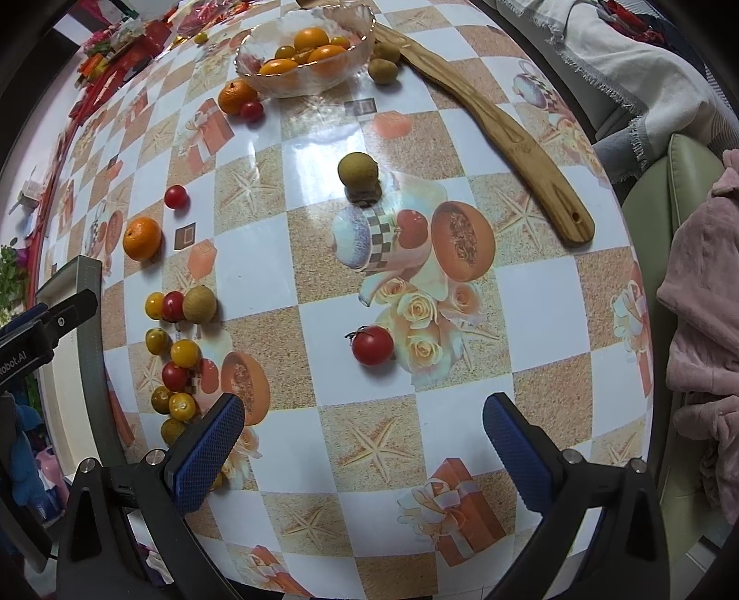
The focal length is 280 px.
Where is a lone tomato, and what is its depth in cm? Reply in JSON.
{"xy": [373, 345], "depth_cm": 15.3}
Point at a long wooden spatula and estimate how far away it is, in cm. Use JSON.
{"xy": [503, 129], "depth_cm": 15.2}
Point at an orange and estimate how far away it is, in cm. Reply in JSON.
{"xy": [142, 239], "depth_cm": 17.6}
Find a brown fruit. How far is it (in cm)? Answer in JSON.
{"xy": [358, 170], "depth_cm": 15.5}
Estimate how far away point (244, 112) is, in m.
0.182
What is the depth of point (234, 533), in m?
0.179
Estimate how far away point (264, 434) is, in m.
0.179
